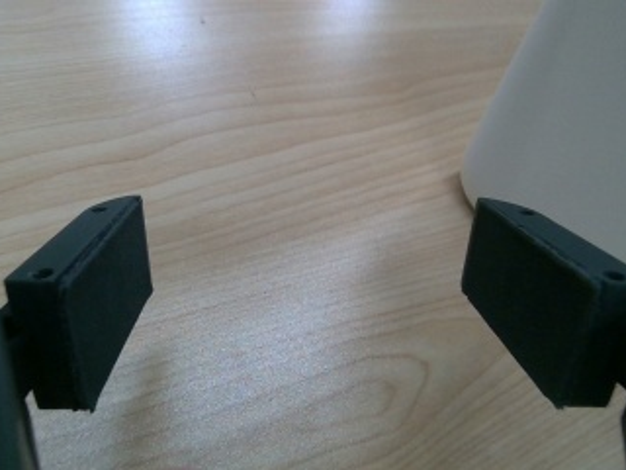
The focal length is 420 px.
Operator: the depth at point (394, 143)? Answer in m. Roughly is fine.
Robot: Somewhere near 0.19 metres.
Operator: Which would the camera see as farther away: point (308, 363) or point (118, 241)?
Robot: Point (308, 363) is further.
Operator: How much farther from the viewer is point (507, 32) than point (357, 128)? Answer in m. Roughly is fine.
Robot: 0.09 metres.
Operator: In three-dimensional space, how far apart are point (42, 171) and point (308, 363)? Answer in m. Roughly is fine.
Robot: That's roughly 0.11 metres.
